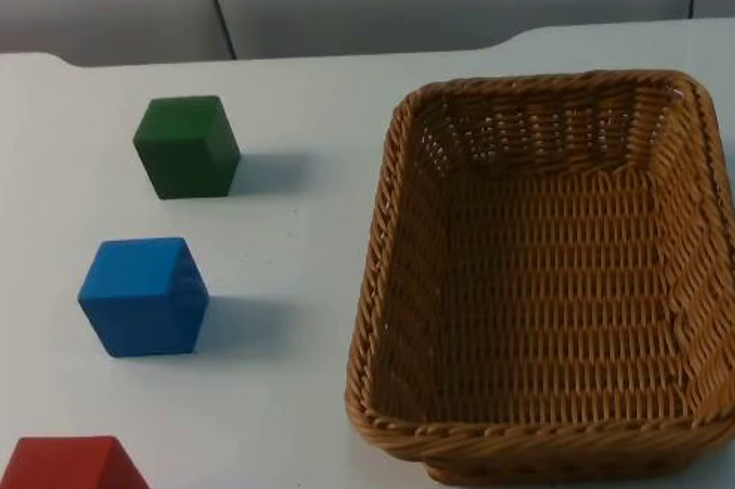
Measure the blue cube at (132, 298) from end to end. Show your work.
Actual size ≈ 7.6 cm
Edge pixels: (78, 301), (207, 294)
Apparent size = √((207 − 78)² + (301 − 294)²) = 129 px
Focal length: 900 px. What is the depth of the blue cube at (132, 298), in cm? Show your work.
Distance from the camera = focal length × actual size ÷ apparent size = 900 × 7.6 ÷ 129 = 53.0 cm
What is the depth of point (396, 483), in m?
0.47
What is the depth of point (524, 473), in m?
0.45
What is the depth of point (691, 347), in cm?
49.0
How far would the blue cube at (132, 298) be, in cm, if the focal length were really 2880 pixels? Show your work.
Distance from the camera = focal length × actual size ÷ apparent size = 2880 × 7.6 ÷ 129 = 169.7 cm
